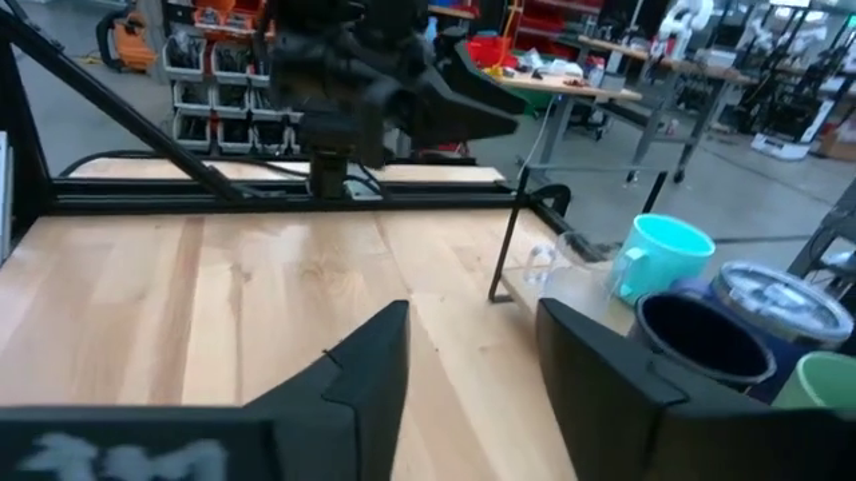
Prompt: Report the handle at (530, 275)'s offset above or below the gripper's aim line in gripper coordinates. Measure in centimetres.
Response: down by 16.5

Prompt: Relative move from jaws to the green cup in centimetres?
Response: right by 24.0 / down by 12.4 / forward by 13.0

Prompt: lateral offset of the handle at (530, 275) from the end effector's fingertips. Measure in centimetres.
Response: right by 10.9

